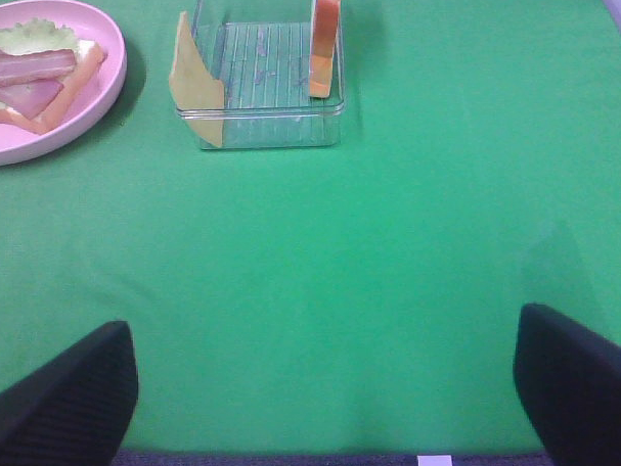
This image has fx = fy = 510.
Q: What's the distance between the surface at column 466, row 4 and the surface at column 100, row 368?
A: 54.2cm
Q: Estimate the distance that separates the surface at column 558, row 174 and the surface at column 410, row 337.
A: 18.8cm
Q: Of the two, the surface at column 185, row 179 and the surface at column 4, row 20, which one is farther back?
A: the surface at column 4, row 20
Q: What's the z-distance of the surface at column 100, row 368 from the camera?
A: 10.4cm
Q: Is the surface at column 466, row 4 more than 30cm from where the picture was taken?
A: yes
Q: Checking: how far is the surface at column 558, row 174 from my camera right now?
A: 40.9cm
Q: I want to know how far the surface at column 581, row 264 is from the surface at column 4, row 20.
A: 57.0cm
